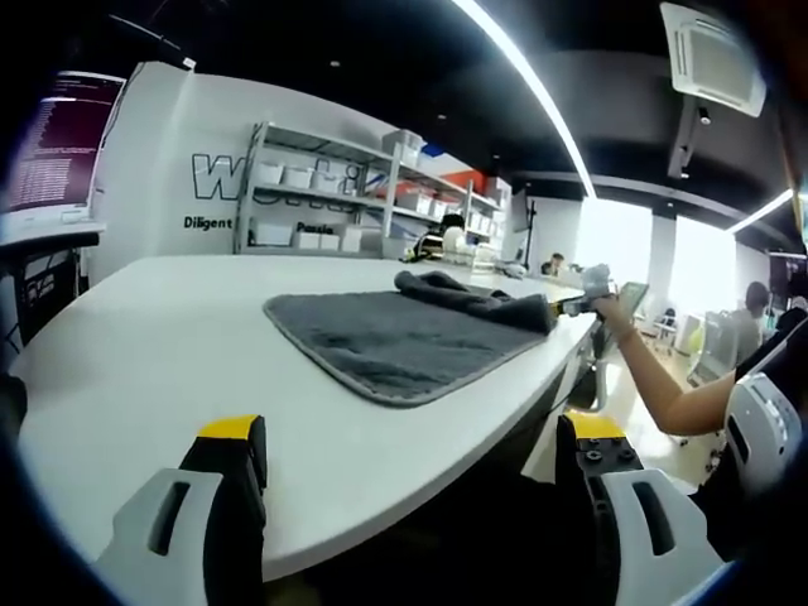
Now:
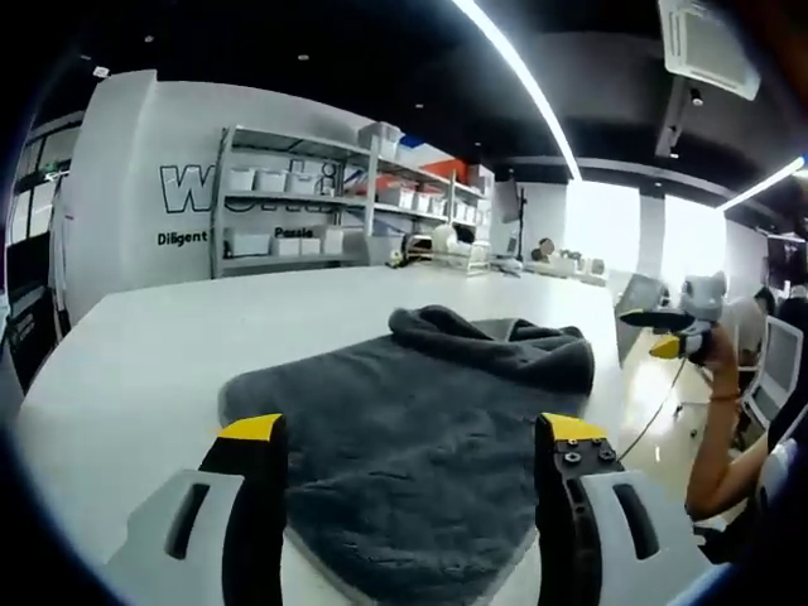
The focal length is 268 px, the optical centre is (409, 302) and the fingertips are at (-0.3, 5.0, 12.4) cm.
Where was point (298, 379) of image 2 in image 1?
[324, 300]
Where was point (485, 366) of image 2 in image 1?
[464, 309]
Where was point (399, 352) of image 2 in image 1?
[400, 298]
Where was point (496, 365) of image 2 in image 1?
[471, 308]
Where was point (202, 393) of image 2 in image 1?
[249, 303]
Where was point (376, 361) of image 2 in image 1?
[381, 300]
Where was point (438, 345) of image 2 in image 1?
[429, 294]
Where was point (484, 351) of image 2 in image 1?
[461, 299]
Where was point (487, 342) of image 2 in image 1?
[465, 293]
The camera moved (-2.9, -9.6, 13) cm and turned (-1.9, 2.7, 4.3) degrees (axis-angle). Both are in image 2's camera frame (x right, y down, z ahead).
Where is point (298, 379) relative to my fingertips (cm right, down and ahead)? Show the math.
Match in image 1: (324, 300)
Lens distortion: too large to triangulate
Depth ≈ 28.6 cm
Right of the camera ≈ -13.1 cm
Down from the camera ≈ 9.0 cm
From the fingertips = (right, down, depth) - fingertips = (-13.1, 9.0, 28.6) - (-0.3, 5.0, 12.4) = (-12.8, 4.0, 16.2) cm
Between the fingers? no
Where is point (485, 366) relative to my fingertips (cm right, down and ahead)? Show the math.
Match in image 1: (464, 309)
Lens distortion: small
With the camera's turn undone = (464, 309) rotated by (1.9, -2.7, -4.3) degrees = (451, 296)
Shift in y = 296 - 366 = -70 px
Pixels from centre = 296 - 302 = -6 px
Depth = (focal length * move down - pixels from centre * move ahead) / shift = (268 * (-9.6) - (-6) * 13) / (-70) = (-2572.8 - (-78)) / (-70) = -2494.8 / (-70) = 35.6 cm
Right of the camera ≈ 10.5 cm
Down from the camera ≈ 9.0 cm
From the fingertips = (right, down, depth) - fingertips = (10.5, 9.0, 35.6) - (-0.3, 5.0, 12.4) = (10.8, 4.0, 23.2) cm
Between the fingers? no
